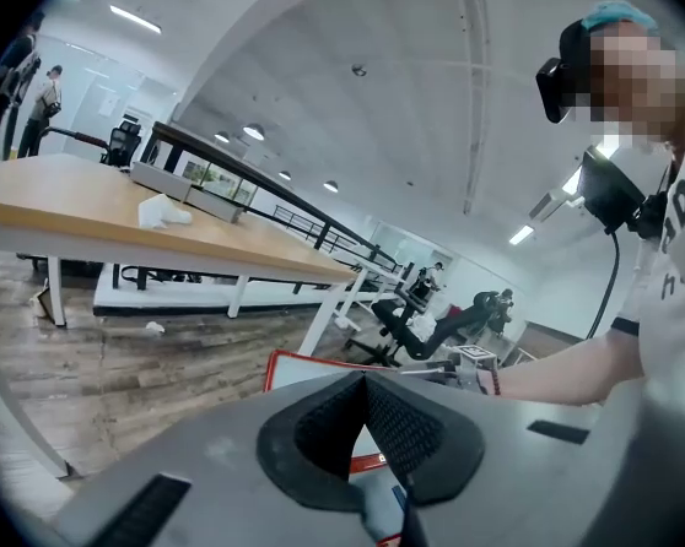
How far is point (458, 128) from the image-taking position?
2.343 m

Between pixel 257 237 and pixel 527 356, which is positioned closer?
pixel 257 237

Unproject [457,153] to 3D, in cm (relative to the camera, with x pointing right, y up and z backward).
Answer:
(221.1, 241.4, -293.0)

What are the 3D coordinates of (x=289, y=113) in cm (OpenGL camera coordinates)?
(-152.2, 432.6, -411.9)

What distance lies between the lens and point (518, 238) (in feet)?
9.976

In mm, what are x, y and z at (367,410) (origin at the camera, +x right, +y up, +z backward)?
(13, -80, -92)

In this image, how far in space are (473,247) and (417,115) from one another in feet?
12.277

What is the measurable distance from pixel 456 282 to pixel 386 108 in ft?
15.245

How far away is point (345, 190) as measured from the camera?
649.7 cm

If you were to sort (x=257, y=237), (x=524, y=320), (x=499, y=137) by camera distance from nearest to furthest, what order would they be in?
(x=257, y=237)
(x=499, y=137)
(x=524, y=320)

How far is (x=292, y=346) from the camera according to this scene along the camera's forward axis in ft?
4.395

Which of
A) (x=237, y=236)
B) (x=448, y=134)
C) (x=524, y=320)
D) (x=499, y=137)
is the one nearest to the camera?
(x=237, y=236)

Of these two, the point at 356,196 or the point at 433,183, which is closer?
the point at 433,183

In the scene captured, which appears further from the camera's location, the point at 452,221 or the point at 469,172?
the point at 452,221

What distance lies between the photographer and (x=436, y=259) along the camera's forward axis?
16.840ft

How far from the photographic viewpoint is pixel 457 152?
2.908 metres

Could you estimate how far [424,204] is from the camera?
207.93 inches

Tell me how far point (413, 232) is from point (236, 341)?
546.5 cm

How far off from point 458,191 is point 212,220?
533.5cm

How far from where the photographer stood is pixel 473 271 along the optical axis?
4.539 metres

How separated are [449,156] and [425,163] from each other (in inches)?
31.73

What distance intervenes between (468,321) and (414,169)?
181.47 inches

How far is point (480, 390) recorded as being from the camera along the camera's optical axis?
0.703 feet
